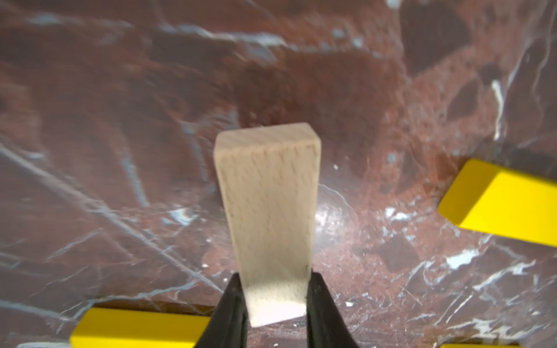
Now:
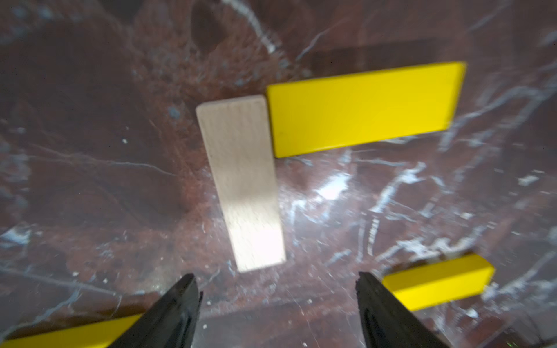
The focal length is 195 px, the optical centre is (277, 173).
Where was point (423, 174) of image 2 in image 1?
[529, 271]
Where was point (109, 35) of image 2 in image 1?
[390, 79]
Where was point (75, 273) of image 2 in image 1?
[204, 265]
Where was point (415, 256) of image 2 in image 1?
[477, 334]
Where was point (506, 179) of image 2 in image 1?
out of view
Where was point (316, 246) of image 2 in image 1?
[412, 303]
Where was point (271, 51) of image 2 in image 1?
[495, 138]
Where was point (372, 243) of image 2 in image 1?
[454, 313]
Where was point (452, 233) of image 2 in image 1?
[516, 324]
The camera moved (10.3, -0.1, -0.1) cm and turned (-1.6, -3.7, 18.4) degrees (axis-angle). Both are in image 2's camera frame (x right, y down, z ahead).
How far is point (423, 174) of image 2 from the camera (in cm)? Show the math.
Same point in image 1: (529, 271)
Lens distortion: small
With the camera's turn undone = (529, 271) rotated by (1.6, 3.7, -18.4) degrees = (583, 180)
Disparity in x = 583 - 423 = 160 px
Pixels from centre = 583 - 277 = 306 px
Depth = (focal length * move right - pixels from centre * move ahead) / disparity = (195 * 10.3 - 306 * (-0.1)) / 160 = (2008.5 - (-30.6)) / 160 = 2039.1 / 160 = 12.7 cm
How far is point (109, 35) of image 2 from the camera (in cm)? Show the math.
Same point in image 1: (390, 79)
Lens distortion: small, but non-square pixels can throw off triangulation
Depth: about 7.7 cm
